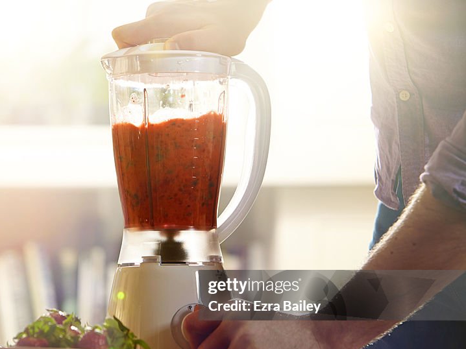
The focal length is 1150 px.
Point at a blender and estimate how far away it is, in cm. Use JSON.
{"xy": [176, 196], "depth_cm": 125.7}
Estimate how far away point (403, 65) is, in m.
1.511
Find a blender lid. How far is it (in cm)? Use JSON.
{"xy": [163, 61], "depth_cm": 123.7}
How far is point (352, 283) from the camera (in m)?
1.246
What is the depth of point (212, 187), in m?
1.277
